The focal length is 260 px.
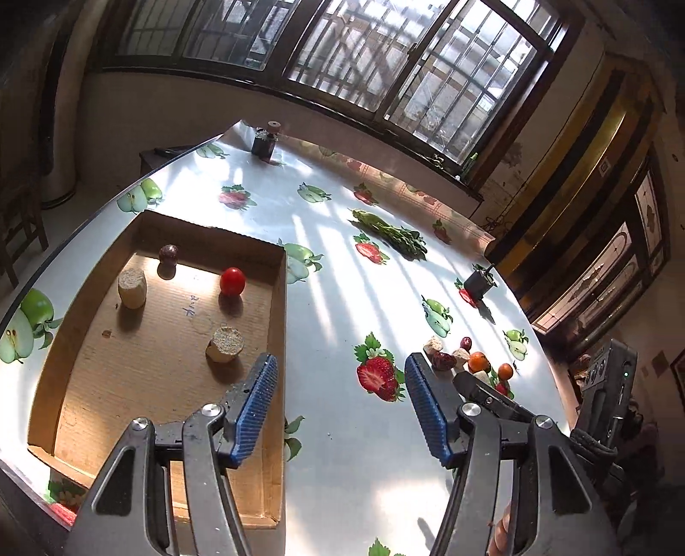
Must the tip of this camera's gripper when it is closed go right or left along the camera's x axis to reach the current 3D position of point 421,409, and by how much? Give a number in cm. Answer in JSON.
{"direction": "right", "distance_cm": 3.1}

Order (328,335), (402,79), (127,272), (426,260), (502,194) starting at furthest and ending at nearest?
(502,194)
(402,79)
(426,260)
(328,335)
(127,272)

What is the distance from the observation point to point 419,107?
1.126 m

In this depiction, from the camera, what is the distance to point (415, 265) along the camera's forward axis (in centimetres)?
53.2

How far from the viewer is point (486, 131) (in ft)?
3.777

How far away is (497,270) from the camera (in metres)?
1.410

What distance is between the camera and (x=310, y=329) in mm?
300

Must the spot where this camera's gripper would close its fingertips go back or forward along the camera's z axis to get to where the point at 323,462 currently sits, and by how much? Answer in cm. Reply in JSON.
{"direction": "forward", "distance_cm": 6.8}

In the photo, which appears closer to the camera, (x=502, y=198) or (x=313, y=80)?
(x=313, y=80)

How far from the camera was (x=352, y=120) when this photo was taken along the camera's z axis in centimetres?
109.0

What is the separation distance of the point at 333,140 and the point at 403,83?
50.2 cm

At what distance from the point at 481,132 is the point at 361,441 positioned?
63.79 inches

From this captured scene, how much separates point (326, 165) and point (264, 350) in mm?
576

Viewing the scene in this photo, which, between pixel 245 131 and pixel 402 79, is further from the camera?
pixel 402 79

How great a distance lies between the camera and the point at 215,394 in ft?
0.645

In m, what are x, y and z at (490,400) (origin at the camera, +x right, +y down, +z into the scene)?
(0.099, 0.075, 0.142)

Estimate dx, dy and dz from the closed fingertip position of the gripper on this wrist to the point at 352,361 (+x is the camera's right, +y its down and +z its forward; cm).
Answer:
(1.3, 4.9, 16.5)

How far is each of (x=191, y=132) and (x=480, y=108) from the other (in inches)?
62.85

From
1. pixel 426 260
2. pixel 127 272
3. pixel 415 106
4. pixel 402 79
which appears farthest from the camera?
pixel 415 106

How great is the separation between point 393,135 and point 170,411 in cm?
142.0

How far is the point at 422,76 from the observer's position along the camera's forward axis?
996mm

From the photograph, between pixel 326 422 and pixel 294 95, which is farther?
pixel 294 95

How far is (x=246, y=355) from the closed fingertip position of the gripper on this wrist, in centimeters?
14.5

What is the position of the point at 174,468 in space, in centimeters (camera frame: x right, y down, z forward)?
(-12.9, 13.9, 13.6)

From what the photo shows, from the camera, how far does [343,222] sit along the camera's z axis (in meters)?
0.515

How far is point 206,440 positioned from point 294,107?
4.394 feet

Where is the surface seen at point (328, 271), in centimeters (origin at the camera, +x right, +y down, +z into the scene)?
(-1.9, -2.4, 38.6)
